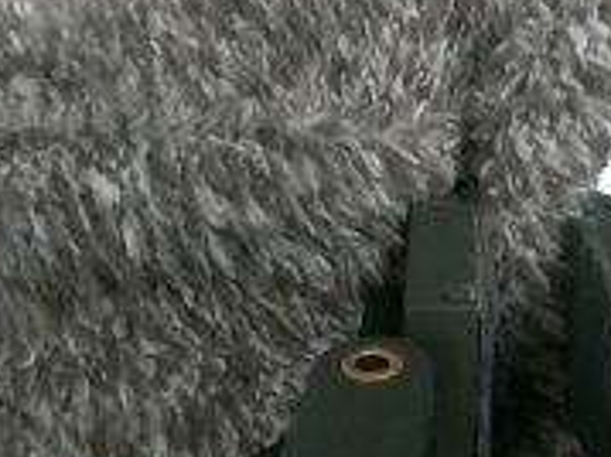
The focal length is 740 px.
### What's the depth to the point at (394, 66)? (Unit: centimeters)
I'd estimate 10.8 cm.

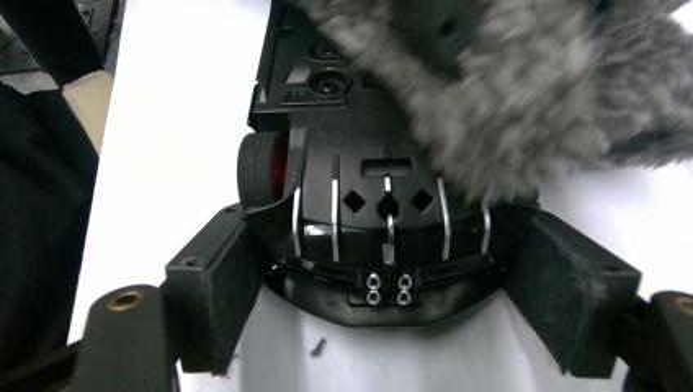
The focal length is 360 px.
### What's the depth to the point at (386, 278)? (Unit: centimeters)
I'd estimate 7.6 cm.

